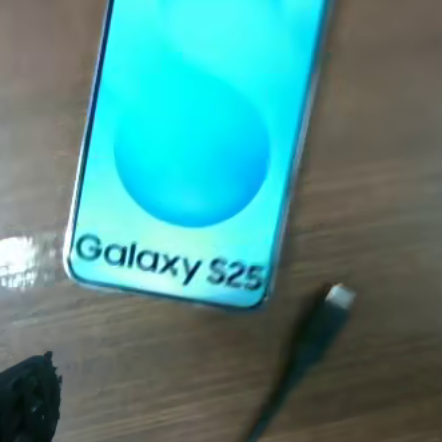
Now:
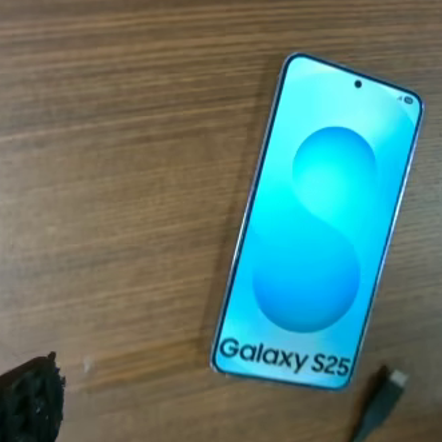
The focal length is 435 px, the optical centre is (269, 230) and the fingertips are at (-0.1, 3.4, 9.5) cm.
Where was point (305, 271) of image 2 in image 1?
[188, 143]
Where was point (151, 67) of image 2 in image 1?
out of view
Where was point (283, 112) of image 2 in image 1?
out of view
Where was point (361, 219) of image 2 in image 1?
[264, 70]
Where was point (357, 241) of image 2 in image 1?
[260, 100]
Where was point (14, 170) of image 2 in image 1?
out of view
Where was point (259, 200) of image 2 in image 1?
[113, 48]
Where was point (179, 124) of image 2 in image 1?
out of view
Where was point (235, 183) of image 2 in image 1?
[88, 31]
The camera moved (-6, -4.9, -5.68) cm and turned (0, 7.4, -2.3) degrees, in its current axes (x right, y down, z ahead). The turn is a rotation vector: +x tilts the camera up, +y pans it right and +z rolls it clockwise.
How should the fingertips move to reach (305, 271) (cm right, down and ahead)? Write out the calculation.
Same point in image 1: (188, 143)
Lens distortion: small
Corrected for the turn = (188, 143) rotated by (0, -7.4, 2.3) degrees = (132, 136)
Parallax in x = 132 - 305 = -173 px
Pixels from centre = 132 - 269 = -137 px
Depth = (focal length * move right - pixels from centre * move ahead) / parallax = (435 * (-6) - (-137) * (-5.68)) / (-173) = (-2610 - 778.16) / (-173) = -3388.16 / (-173) = 19.6 cm
Right of the camera = (x - centre x) * depth / focal length = (305 - 269) * 19.6 / 435 = 1.6 cm
Down from the camera = (y - centre y) * depth / focal length = (271 - 230) * 19.6 / 435 = 1.8 cm
Offset = (right, down, depth) - fingertips = (1.6, 1.8, 19.6) - (-0.1, 3.4, 9.5) = (1.7, -1.6, 10.1) cm
Between the fingers? no
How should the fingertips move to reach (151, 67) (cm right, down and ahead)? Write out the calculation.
Same point in image 1: out of view, so can't triangulate
Depth: about 17.9 cm
Right of the camera = (x - centre x) * depth / focal length = (151 - 269) * 17.9 / 435 = -4.9 cm
Down from the camera = (y - centre y) * depth / focal length = (67 - 230) * 17.9 / 435 = -6.7 cm
Offset = (right, down, depth) - fingertips = (-4.9, -6.7, 17.9) - (-0.1, 3.4, 9.5) = (-4.8, -10.1, 8.4) cm
Between the fingers? no
